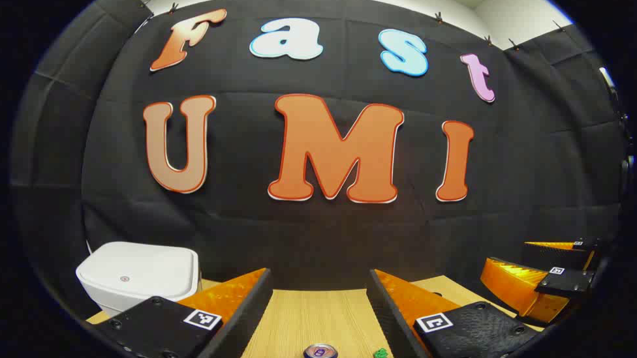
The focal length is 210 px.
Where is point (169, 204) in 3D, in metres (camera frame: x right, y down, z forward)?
(-0.491, 0.101, 0.560)

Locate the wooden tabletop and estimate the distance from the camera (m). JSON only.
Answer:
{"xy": [295, 325], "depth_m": 0.466}

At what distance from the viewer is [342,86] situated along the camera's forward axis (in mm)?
572

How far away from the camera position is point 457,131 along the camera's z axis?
0.60m

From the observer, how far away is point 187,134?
521 millimetres

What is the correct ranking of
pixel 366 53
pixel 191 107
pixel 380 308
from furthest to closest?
pixel 366 53 > pixel 191 107 > pixel 380 308

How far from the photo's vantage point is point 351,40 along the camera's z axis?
0.59 meters

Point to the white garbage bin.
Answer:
(138, 276)

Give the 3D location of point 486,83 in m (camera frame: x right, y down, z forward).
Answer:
(0.770, -0.487, 0.624)

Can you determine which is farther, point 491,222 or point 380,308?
point 491,222

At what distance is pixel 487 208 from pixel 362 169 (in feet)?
1.85

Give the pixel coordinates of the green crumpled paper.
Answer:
(380, 354)

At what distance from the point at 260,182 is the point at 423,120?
54.9cm

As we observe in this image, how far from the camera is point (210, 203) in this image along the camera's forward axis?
0.57 metres

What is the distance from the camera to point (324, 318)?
50.4cm

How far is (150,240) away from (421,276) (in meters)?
1.00

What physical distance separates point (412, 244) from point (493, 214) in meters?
0.41

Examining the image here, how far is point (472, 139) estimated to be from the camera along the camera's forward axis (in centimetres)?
60.8

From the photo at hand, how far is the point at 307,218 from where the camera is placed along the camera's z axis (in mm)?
587

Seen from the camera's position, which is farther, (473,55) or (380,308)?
(473,55)
